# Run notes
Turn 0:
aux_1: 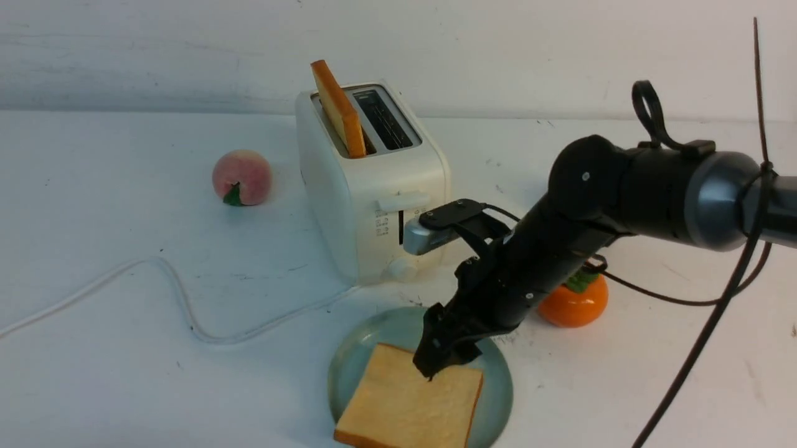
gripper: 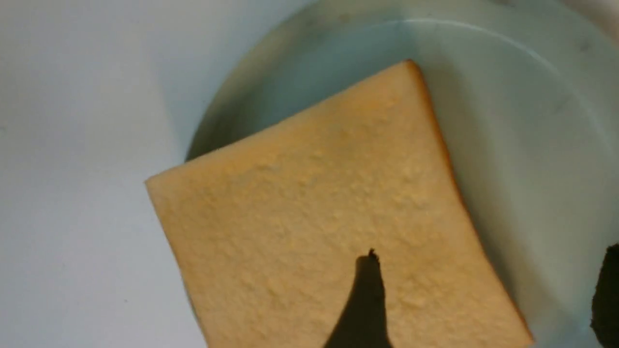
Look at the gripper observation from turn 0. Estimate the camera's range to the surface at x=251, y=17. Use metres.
0.23 m
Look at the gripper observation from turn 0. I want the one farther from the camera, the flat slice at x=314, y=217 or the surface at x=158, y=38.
the surface at x=158, y=38
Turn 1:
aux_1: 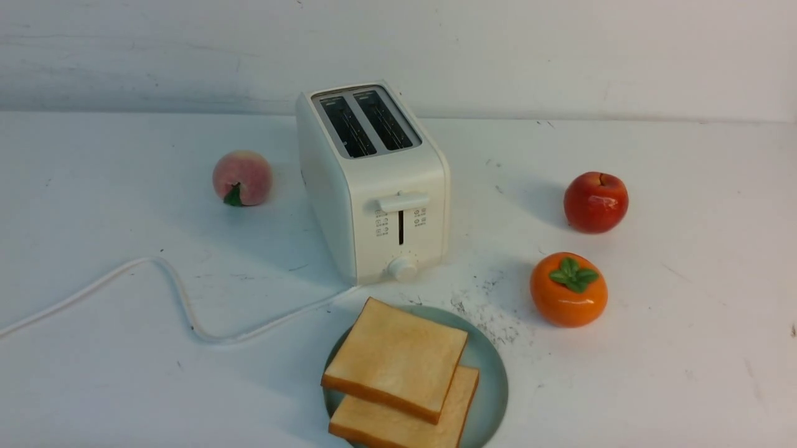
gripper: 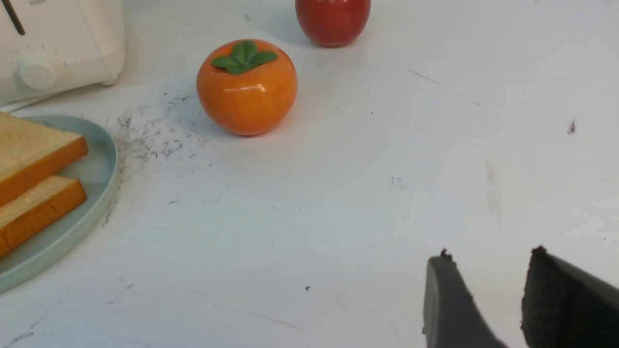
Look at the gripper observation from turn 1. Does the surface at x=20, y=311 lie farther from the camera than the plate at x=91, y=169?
no
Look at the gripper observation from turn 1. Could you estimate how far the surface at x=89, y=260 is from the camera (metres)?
0.29 m
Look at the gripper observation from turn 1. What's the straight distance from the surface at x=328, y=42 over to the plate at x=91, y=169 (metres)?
0.27 m
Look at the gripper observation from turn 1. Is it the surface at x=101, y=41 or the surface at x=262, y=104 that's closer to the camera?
the surface at x=262, y=104
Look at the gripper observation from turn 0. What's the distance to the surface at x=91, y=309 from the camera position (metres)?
0.26 m
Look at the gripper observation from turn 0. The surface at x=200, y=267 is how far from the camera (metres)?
0.19 m
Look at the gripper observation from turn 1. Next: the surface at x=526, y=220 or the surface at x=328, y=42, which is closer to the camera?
the surface at x=526, y=220
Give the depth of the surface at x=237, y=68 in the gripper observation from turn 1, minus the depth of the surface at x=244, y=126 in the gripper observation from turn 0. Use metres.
0.13 m
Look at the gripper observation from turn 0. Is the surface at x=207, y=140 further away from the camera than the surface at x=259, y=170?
yes
